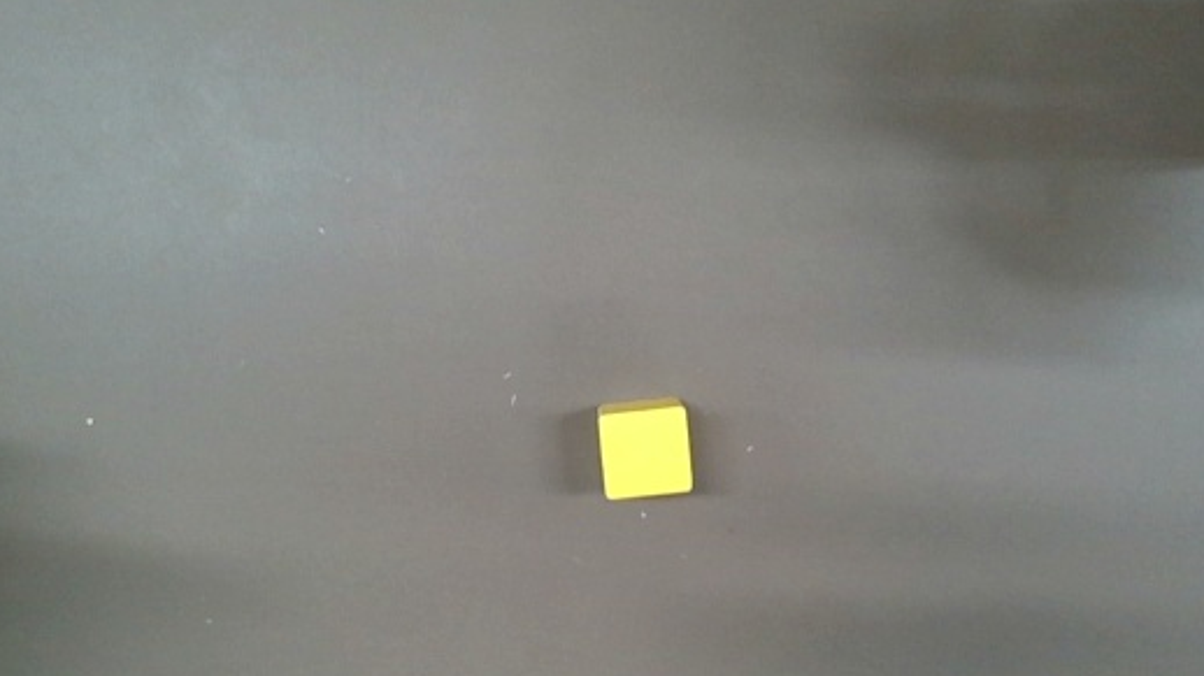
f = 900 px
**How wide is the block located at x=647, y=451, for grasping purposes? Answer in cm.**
5.1 centimeters

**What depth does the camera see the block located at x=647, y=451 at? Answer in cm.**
50.7 centimeters

